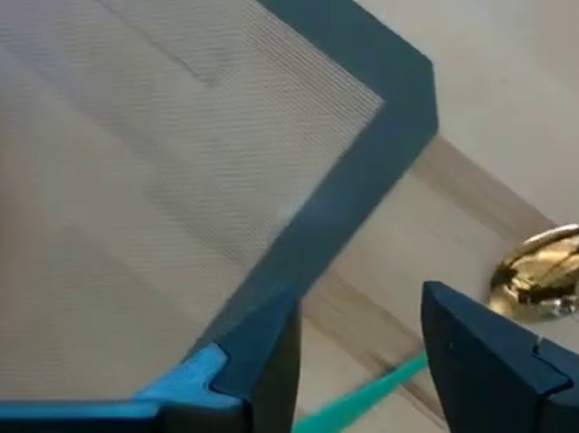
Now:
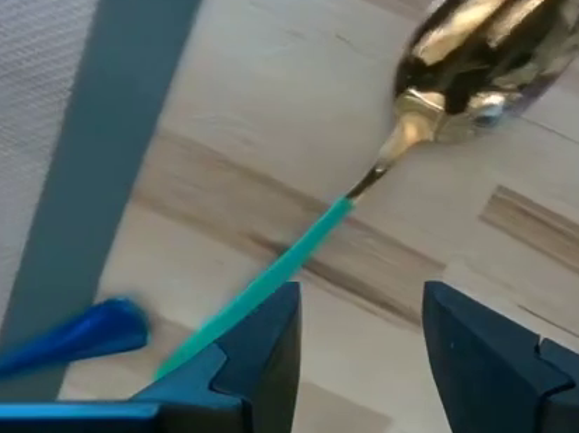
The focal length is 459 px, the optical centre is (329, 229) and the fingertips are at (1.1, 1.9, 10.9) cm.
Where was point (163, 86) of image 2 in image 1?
[340, 242]
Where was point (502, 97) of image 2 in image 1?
[561, 302]
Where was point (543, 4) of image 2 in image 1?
out of view
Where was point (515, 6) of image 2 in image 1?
[577, 251]
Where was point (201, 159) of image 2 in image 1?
[350, 295]
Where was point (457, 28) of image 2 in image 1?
[540, 259]
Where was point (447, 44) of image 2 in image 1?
[533, 265]
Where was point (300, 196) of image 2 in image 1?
[413, 335]
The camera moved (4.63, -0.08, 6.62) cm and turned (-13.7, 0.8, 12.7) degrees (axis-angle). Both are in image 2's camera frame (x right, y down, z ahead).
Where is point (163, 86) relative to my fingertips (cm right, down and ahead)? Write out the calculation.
In image 1: (340, 242)
Lens distortion: small
With the camera's turn undone = (340, 242) rotated by (13.7, -0.8, -12.7) degrees = (324, 130)
Parallax in x = 324 - 163 = 161 px
Pixels from centre = 324 - 329 = -5 px
Depth = (focal length × move right - pixels from centre × move ahead) / parallax = (459 × 4.63 - (-5) × 6.62) / 161 = (2125.17 - (-33.1)) / 161 = 2158.27 / 161 = 13.4 cm
Right of the camera = (x - centre x) × depth / focal length = (163 - 329) × 13.4 / 459 = -4.8 cm
Down from the camera = (y - centre y) × depth / focal length = (86 - 229) × 13.4 / 459 = -4.2 cm
Offset = (right, down, depth) - fingertips = (-4.8, -4.2, 13.4) - (1.1, 1.9, 10.9) = (-5.9, -6.1, 2.5) cm
Would the fingertips close on that exact spot? no
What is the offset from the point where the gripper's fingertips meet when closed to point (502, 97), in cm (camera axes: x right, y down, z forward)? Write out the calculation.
In image 1: (561, 302)
Lens distortion: too large to triangulate
Depth by eye ≈ 12.5 cm
Right of the camera = (x - centre x) × depth / focal length = (502 - 329) × 12.5 / 459 = 4.7 cm
Down from the camera = (y - centre y) × depth / focal length = (97 - 229) × 12.5 / 459 = -3.6 cm
Offset = (right, down, depth) - fingertips = (4.7, -3.6, 12.5) - (1.1, 1.9, 10.9) = (3.6, -5.5, 1.6) cm
Would the fingertips close on that exact spot? no
